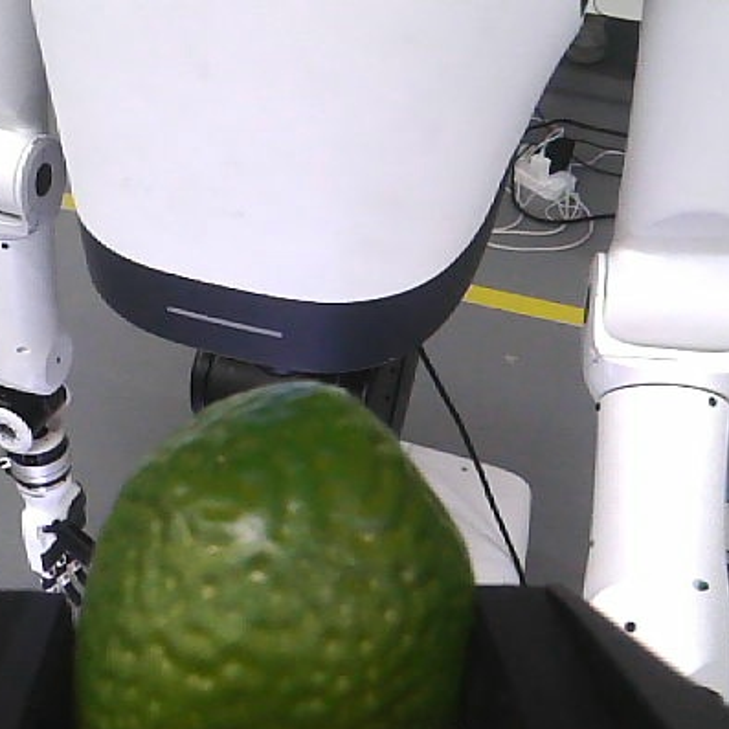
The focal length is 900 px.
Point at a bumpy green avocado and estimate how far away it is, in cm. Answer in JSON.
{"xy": [276, 625], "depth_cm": 10.0}
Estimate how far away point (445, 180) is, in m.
0.470
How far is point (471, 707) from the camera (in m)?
0.116
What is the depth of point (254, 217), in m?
0.483
